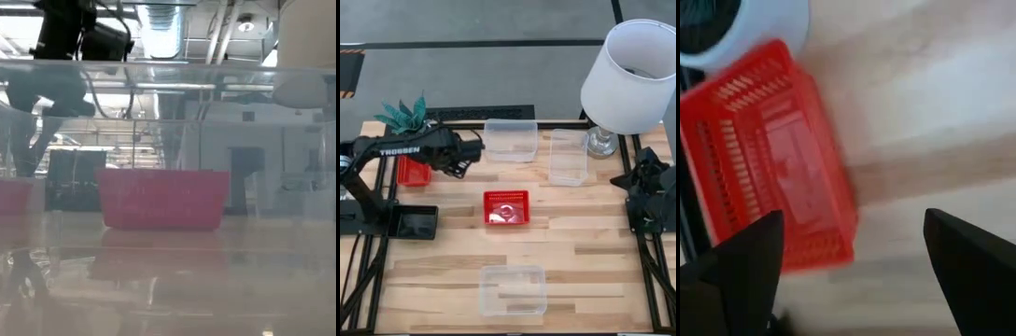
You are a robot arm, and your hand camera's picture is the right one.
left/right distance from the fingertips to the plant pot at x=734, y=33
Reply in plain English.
Measured left/right from the fingertips, the plant pot at x=734, y=33 sits 2.8 in left.

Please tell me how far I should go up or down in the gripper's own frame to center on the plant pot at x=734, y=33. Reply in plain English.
From the hand camera's perspective, the plant pot at x=734, y=33 is offset from the gripper centerline by 2.8 in up.

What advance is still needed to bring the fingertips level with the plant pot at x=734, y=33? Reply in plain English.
The along-axis distance from the fingertips to the plant pot at x=734, y=33 works out to 4.6 in.

